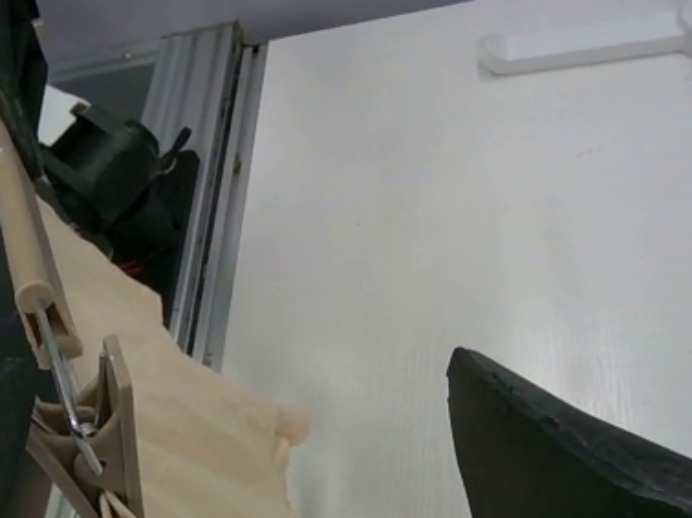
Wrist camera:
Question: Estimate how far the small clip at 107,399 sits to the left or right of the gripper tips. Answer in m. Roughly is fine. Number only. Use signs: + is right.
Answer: -0.03

